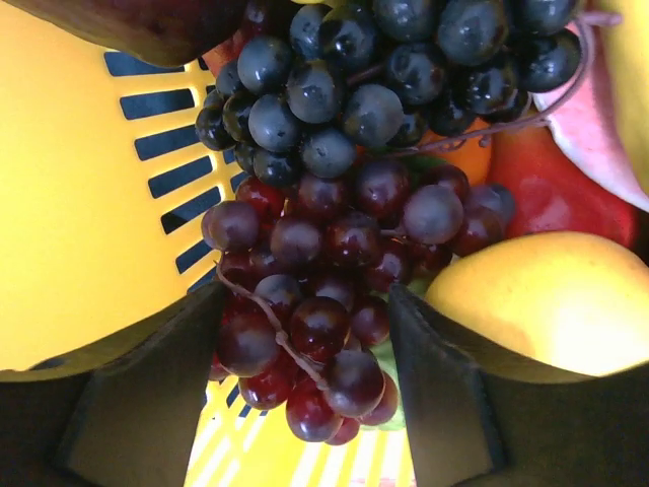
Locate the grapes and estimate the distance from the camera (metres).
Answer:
(325, 264), 0.145 metres

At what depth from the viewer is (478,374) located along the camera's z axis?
69 millimetres

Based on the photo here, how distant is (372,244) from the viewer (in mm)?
137

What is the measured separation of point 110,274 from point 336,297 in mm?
77

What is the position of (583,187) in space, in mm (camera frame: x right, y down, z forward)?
(106, -22, 158)

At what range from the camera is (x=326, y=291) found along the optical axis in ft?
0.460

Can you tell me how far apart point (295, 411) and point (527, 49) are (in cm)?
13.5

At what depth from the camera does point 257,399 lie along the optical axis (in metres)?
0.135

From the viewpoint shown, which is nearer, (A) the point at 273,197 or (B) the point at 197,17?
(B) the point at 197,17

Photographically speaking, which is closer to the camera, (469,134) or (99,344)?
(99,344)

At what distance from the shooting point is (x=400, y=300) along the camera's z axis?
0.129 metres

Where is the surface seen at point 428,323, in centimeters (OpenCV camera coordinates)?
(2.8, 2.2, 10.4)

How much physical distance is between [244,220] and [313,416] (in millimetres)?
72

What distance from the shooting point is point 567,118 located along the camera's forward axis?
147 mm

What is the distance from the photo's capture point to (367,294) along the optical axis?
0.153m

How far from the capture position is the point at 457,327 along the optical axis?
0.325 feet

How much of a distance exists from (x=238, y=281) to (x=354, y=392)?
2.28 inches

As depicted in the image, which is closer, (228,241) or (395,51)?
(395,51)

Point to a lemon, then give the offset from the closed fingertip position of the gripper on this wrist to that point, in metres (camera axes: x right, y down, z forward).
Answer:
(548, 295), offset (0.071, -0.004, -0.038)
